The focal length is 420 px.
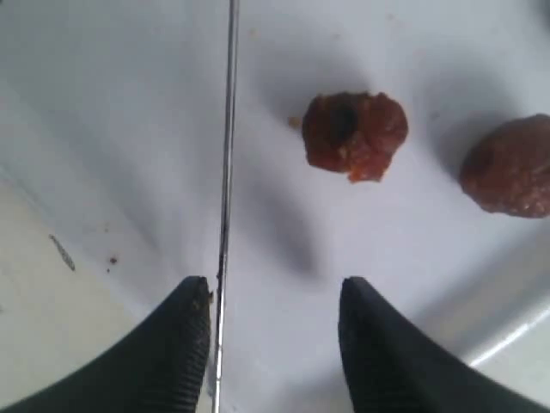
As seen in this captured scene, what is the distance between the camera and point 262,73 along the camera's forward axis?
125mm

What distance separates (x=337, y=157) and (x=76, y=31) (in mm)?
87

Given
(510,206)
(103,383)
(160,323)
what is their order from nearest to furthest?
(103,383)
(160,323)
(510,206)

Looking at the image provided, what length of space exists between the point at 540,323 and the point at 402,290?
44 mm

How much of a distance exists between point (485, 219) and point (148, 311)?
0.359 ft

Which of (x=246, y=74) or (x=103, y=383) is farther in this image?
(x=246, y=74)

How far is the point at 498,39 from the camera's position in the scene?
11.9cm

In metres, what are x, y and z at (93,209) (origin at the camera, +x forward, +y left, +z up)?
(0.136, 0.058, -0.006)

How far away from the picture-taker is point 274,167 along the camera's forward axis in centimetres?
13.0

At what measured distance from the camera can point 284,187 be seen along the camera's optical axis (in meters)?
0.131

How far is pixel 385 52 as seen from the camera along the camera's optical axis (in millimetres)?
122

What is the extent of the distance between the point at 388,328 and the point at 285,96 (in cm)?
7.1

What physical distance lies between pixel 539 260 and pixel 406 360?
74 millimetres

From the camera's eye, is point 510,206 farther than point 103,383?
Yes

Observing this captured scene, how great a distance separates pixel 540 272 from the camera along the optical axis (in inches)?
4.92

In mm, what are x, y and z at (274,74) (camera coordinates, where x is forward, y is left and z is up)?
(125, 0, 34)

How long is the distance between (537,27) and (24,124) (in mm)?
153

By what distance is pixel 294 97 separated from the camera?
0.412 feet

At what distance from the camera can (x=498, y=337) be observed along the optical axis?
0.126 meters

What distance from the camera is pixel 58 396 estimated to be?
0.208ft

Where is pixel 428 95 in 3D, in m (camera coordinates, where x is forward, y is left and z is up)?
(0.123, -0.045, 0.027)

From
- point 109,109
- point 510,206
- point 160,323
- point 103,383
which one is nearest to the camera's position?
point 103,383

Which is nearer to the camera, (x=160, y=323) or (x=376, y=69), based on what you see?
(x=160, y=323)
